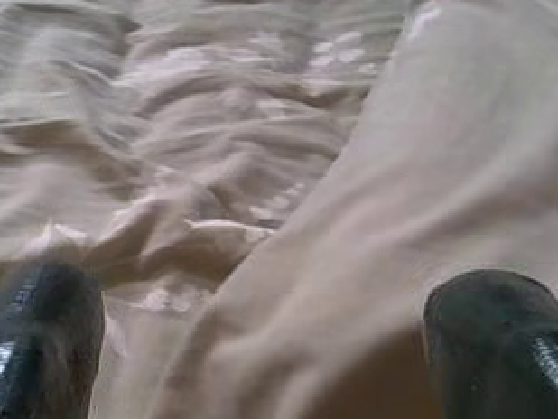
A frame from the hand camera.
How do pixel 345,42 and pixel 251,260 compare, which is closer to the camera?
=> pixel 251,260
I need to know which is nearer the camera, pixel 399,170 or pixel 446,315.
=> pixel 446,315
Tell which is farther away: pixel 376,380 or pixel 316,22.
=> pixel 316,22
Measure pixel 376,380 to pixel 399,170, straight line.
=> 10.9 cm
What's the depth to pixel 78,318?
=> 8.6 cm
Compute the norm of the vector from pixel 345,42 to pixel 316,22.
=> 3.1 cm
